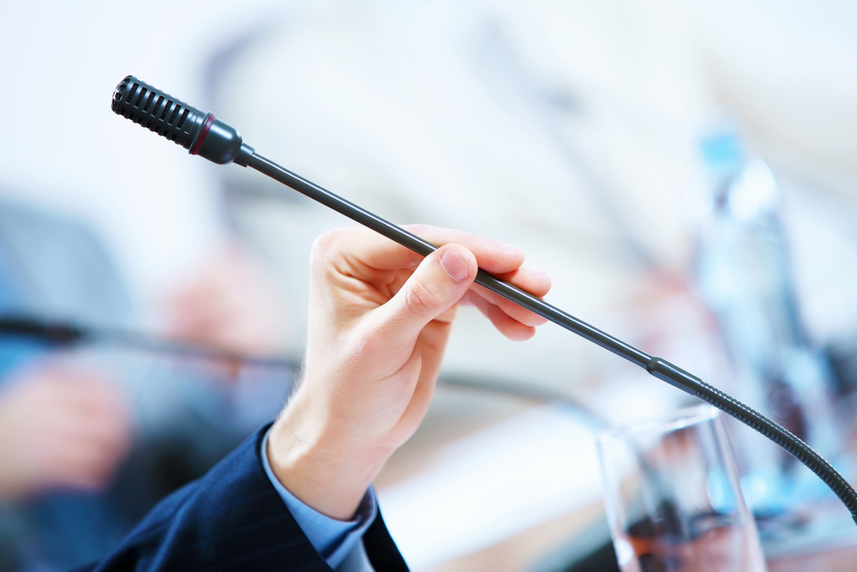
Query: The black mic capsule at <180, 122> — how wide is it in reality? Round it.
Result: 2 cm
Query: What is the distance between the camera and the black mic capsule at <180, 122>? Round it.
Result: 35 cm
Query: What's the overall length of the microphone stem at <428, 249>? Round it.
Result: 23 cm
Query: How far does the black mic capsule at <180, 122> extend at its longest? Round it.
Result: 7 cm
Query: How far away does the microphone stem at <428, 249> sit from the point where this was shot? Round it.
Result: 39 cm
